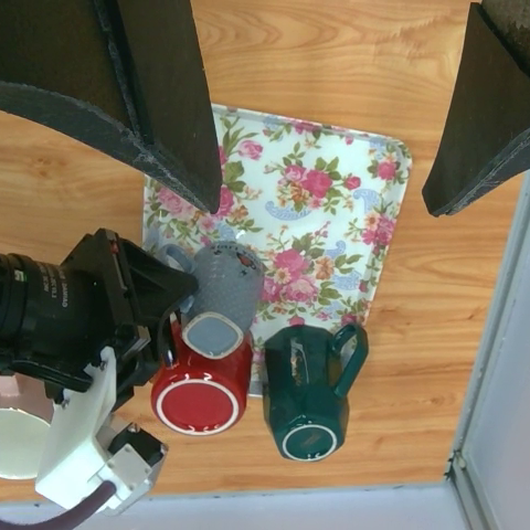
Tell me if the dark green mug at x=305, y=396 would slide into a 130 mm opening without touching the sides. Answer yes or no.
Yes
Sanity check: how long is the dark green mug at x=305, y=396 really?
125 mm
